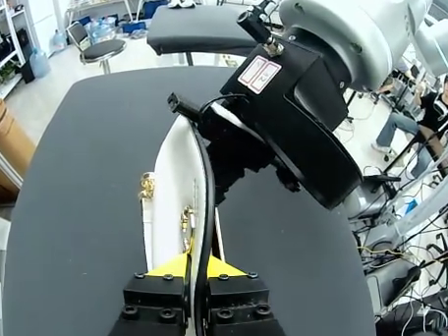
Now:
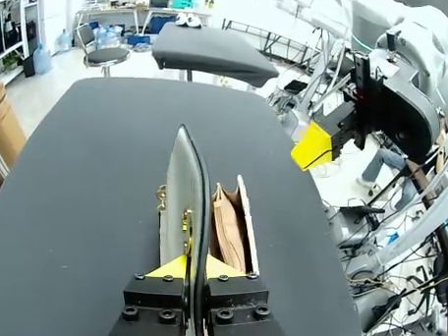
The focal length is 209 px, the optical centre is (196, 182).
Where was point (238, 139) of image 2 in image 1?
hidden
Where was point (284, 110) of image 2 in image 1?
hidden
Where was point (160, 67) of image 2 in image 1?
[158, 53]
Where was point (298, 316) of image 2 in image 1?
[309, 303]
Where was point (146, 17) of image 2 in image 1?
[138, 3]
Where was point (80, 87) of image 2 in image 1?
[77, 91]
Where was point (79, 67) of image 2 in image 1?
[77, 65]
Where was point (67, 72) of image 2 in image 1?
[66, 71]
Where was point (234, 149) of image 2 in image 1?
hidden
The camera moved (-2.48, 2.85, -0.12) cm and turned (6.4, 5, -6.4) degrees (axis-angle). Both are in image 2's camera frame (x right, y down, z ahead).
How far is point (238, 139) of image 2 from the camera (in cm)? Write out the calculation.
Match in image 1: hidden, so can't triangulate
Depth by eye ≈ 48.5 cm
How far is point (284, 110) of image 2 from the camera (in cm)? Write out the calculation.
Match in image 1: hidden, so can't triangulate
Depth by eye ≈ 199.3 cm
